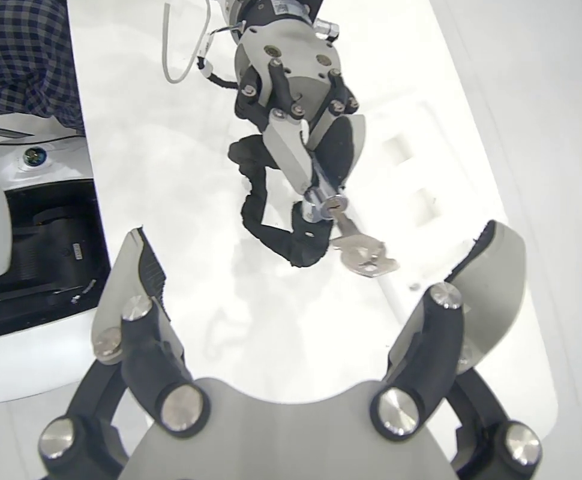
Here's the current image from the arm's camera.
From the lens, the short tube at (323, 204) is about 17 centimeters away.
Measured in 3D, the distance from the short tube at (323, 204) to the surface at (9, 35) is 61 centimeters.
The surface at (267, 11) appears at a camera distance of 19 centimeters.
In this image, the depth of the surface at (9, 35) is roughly 41 centimeters.
